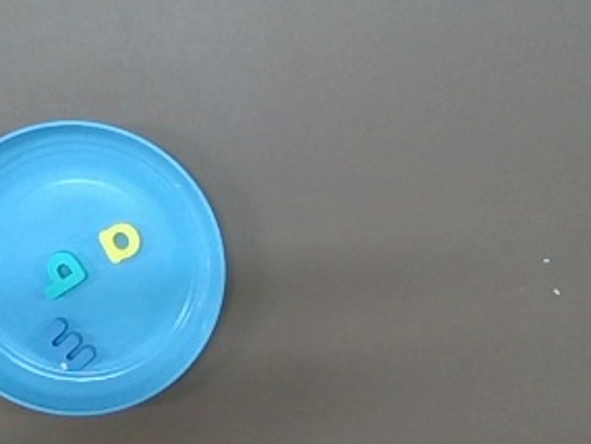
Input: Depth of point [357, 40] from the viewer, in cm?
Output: Approximately 53.9 centimeters
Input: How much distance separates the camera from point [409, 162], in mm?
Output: Approximately 556 millimeters
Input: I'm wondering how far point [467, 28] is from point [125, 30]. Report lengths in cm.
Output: Approximately 22.3 centimeters
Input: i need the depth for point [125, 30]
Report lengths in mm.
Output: Approximately 516 millimeters
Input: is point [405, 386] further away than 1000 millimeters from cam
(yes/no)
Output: No
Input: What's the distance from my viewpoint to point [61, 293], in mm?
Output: Approximately 525 millimeters
